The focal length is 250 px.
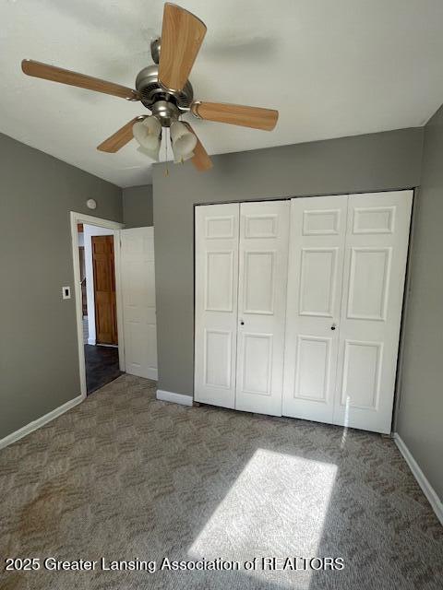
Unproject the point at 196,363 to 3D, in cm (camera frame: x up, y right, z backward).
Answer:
(-71, -26, -259)

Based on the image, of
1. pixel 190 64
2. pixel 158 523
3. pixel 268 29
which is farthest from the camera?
pixel 158 523

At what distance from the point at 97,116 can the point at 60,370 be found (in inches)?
87.6

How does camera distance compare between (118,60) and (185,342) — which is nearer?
(118,60)

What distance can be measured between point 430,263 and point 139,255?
2.84m

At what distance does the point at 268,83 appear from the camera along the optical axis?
55.4 inches

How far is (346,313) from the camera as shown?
2.12 m

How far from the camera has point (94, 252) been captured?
448 cm

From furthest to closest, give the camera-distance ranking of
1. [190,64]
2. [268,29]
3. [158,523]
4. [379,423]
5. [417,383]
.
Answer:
1. [379,423]
2. [417,383]
3. [158,523]
4. [268,29]
5. [190,64]

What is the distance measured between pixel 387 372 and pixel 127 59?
2.72 metres

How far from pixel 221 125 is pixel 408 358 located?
2266mm

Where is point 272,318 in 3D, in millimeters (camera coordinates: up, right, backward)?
(-217, 472, -2318)

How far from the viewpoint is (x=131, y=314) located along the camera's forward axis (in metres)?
3.28

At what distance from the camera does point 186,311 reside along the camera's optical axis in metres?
2.56

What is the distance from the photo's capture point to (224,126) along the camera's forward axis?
6.03ft

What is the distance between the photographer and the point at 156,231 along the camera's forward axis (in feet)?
8.40

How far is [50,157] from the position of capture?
2.32 meters

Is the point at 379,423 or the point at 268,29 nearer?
the point at 268,29

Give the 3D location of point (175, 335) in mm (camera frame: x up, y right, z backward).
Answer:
(-419, -476, -2623)

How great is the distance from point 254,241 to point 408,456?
2.06 meters

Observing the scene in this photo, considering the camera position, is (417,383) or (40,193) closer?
(417,383)

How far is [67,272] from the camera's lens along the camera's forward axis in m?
2.54

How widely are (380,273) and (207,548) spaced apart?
214cm
